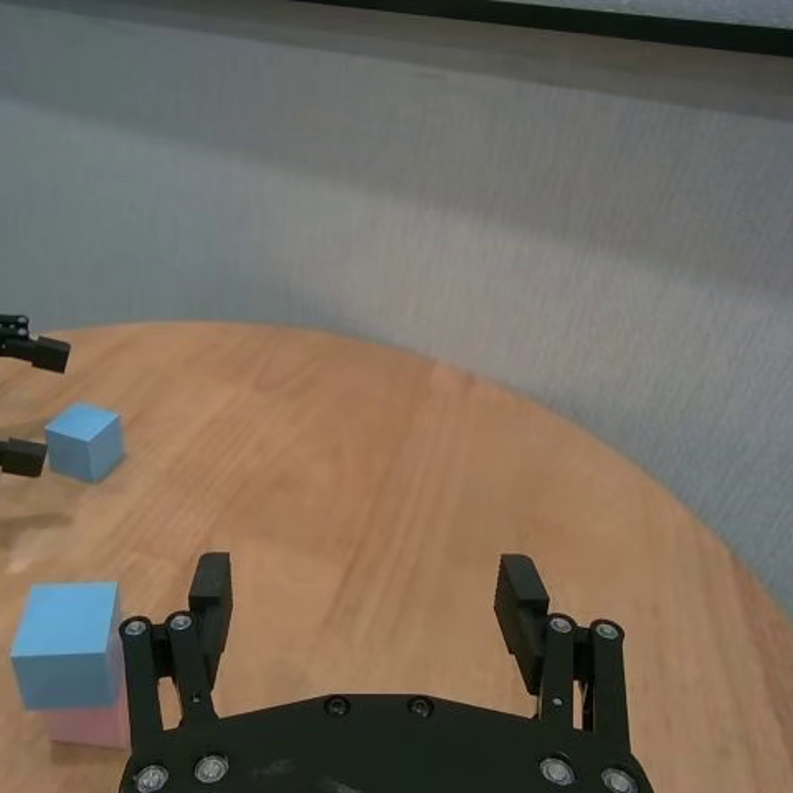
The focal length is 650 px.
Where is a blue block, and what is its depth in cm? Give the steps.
Location: (66, 660)
Edges: (62, 584), (69, 708)
Apparent span = √((69 - 62)² + (708 - 584)²) = 124 px
True span ≈ 4.1 cm
Distance from the camera = focal length · true span / apparent span = 650 · 4.1 / 124 = 21.5 cm
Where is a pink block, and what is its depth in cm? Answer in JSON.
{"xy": [75, 726], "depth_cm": 23.5}
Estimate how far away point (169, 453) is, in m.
0.396
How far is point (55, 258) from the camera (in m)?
0.750
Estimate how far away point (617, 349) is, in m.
0.442
